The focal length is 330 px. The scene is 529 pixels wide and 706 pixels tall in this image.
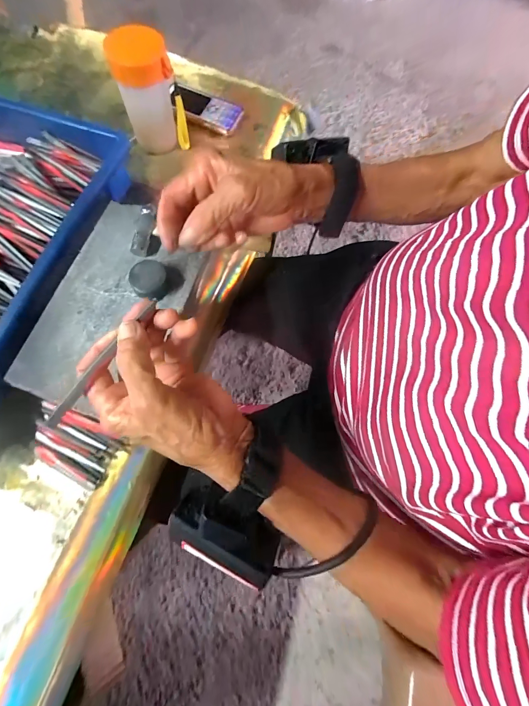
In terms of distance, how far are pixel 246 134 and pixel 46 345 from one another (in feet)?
1.366

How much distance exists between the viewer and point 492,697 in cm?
18.6

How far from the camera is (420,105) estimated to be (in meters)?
1.279

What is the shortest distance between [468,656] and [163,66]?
0.559m

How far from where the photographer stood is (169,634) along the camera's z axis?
75.8cm

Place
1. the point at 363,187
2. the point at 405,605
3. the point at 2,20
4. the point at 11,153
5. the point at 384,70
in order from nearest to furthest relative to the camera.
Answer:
the point at 405,605 < the point at 363,187 < the point at 11,153 < the point at 2,20 < the point at 384,70

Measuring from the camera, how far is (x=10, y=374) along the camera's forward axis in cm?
29.7

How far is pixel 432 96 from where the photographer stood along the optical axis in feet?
4.282

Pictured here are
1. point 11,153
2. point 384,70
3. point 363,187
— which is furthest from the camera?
point 384,70

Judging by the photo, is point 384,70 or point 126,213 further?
point 384,70

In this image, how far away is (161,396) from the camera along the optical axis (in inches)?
7.32

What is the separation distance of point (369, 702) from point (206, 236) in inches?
38.61

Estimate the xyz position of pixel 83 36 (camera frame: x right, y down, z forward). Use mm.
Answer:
(-308, -539, 479)

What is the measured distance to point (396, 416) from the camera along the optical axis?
259mm

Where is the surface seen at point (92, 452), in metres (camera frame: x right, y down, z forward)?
(-0.179, 0.099, 0.338)

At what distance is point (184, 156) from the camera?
453mm

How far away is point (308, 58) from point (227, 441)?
1776 mm

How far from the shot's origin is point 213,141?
0.476m

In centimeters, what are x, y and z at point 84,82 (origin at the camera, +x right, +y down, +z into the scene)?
(-29.9, -44.8, 47.4)

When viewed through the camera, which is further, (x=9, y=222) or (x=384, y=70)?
(x=384, y=70)

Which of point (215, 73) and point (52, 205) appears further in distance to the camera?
point (215, 73)

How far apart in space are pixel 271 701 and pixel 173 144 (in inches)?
42.75

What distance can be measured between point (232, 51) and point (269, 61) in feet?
0.558
